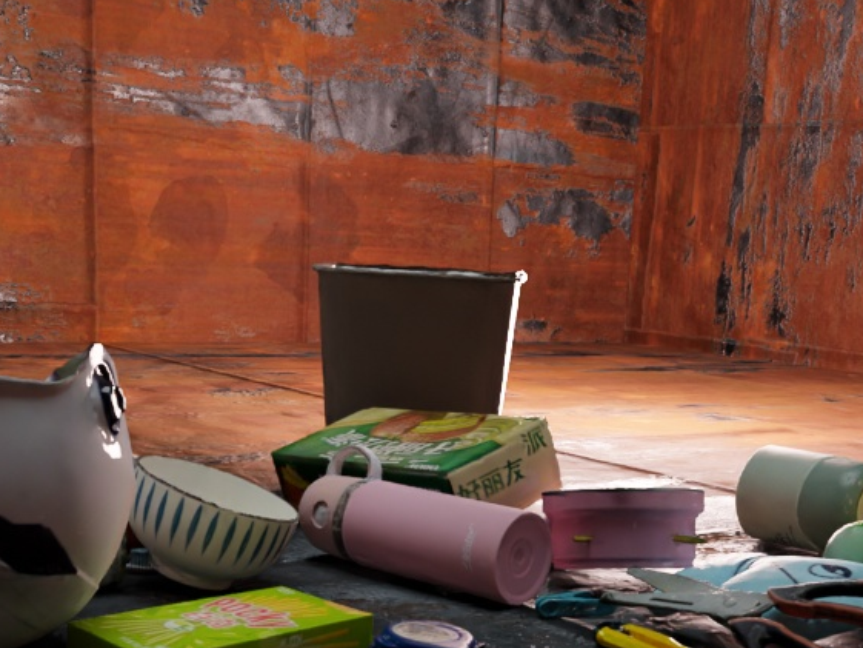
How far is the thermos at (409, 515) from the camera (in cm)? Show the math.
Edge pixels: (306, 487), (547, 580)
Actual span parallel to the image plane ≈ 18.6 cm
Span in pixels = √((547 - 306)² + (580 - 487)²) = 258 px
Focal length ≈ 1410 px
Depth = focal length × actual span / span in pixels = 1410 × 18.6 / 258 = 101.7 cm
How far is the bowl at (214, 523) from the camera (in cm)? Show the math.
Edge pixels: (129, 522), (298, 522)
Actual span parallel to the image plane ≈ 11.5 cm
Span in pixels = 298 - 129 = 169 px
Depth = focal length × actual span / span in pixels = 1410 × 11.5 / 169 = 95.9 cm
